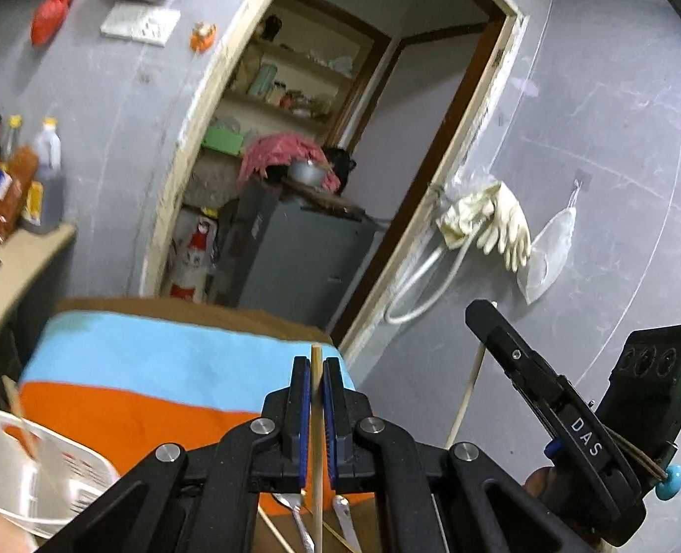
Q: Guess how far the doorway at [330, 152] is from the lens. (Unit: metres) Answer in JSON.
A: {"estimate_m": 1.779}
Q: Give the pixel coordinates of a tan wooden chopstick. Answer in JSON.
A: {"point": [317, 464]}
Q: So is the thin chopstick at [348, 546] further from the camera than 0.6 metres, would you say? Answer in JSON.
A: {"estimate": false}
